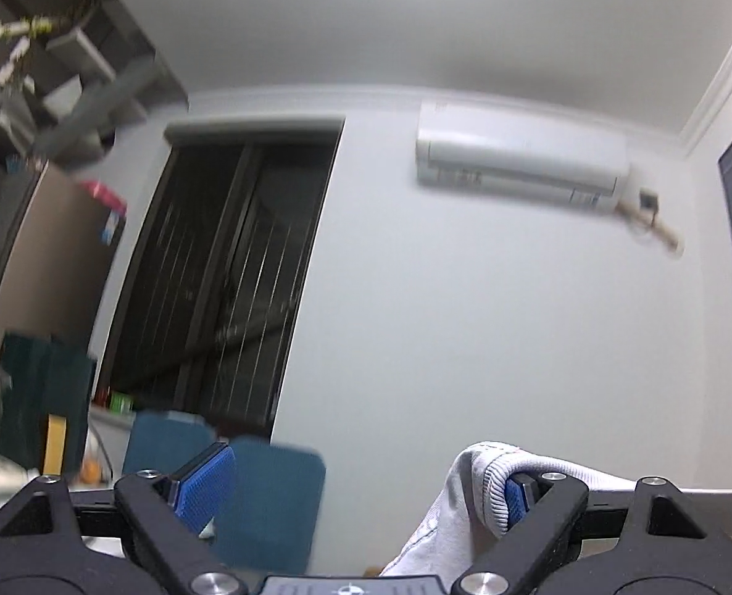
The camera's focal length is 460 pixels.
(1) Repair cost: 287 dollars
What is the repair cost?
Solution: 287 dollars
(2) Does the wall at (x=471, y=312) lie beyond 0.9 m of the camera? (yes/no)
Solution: Yes
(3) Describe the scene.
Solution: A low, upward-looking view shows a room with pale walls, a tall dark-framed window and a white unit mounted high up. Blue chair backs and cluttered items are on the left. In the foreground, a black gripper with blue pads has white fabric over its right finger.
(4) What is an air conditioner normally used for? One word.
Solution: Cooling
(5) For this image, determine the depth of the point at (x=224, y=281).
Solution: Roughly 1.89 m.
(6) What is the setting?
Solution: It is an indoor room with pale walls and a high ceiling.
